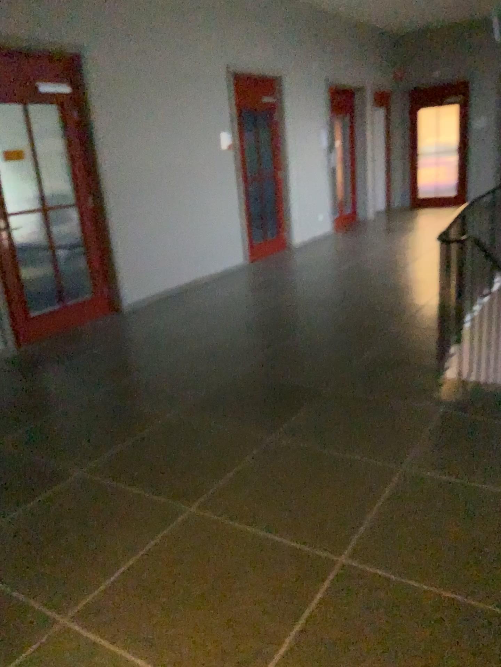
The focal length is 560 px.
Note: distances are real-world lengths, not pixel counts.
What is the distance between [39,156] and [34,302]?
1.28 metres

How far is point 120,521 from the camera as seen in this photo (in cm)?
233

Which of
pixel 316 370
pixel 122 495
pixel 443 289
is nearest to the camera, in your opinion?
pixel 122 495

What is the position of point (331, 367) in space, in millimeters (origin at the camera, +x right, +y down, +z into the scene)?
(552, 278, 3787)

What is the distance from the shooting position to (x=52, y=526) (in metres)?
2.34

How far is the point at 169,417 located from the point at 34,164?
2.86 meters

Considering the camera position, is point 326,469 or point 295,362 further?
point 295,362

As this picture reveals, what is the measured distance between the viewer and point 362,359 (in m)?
3.89

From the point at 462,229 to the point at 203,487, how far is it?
228 centimetres

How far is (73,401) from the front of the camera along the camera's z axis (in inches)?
141

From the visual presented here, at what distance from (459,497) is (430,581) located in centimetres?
51

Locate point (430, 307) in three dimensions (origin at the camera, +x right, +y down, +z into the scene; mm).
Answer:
(1596, -165, 4957)

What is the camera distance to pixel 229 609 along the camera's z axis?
182 centimetres

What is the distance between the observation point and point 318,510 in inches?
90.3

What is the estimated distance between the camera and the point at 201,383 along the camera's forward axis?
3711mm

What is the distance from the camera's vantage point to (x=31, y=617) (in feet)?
6.13

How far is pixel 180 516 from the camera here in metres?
2.33

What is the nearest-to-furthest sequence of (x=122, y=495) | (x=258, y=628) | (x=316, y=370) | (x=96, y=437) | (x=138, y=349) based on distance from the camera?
(x=258, y=628)
(x=122, y=495)
(x=96, y=437)
(x=316, y=370)
(x=138, y=349)

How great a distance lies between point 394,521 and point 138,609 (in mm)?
1002

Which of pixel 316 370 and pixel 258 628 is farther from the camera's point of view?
pixel 316 370

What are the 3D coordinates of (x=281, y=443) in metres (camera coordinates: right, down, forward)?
(0.16, 0.59, 2.85)

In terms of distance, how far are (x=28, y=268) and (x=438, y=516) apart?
3.93 metres
